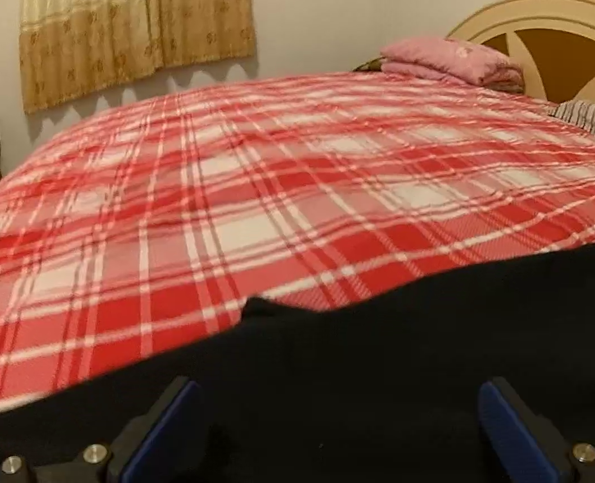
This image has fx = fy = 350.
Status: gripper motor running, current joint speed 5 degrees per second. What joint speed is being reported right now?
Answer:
5 degrees per second
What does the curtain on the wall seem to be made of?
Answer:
It seems to be made of fabric.
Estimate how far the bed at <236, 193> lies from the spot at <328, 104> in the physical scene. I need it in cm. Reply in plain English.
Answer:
The direct distance between the spot at <328, 104> and the bed at <236, 193> works out to 47.1 centimeters.
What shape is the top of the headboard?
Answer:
Curved, like an arch
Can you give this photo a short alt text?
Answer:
A bed with a red and white plaid cover and folded pink bedding near the headboard, seen from behind a black cloth and a gripper.
